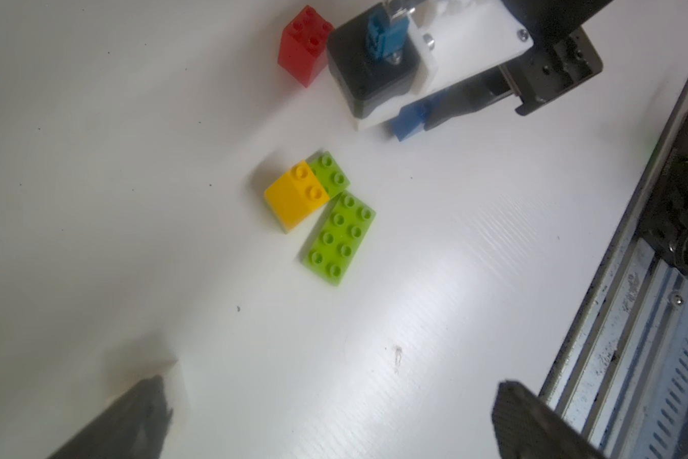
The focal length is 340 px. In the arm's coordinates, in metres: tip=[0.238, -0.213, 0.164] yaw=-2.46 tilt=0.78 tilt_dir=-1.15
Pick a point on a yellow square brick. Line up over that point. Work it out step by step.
Yellow square brick: at (295, 194)
Spot straight below the gripper: (276, 343)
Gap right in the picture ≈ 0.005 m
Gap up in the picture ≈ 0.091 m
Picture right, in the arm's axes = (cos(yaw), sin(yaw)) = (cos(-2.46), sin(-2.46)) = (-0.777, -0.630)
Picture up, in the arm's axes = (-sin(yaw), cos(yaw)) = (0.630, -0.777)
Move = gap right × picture right + gap up × picture up = 0.005 × (-0.777, -0.630) + 0.091 × (0.630, -0.777) = (0.053, -0.074) m
New position = tip + move = (0.238, -0.213) + (0.053, -0.074) = (0.291, -0.287) m
Length of the move = √(0.053² + (-0.074)²) = 0.091 m
Lined up already (within 0.02 m)? 0.091 ≥ 0.02, so no
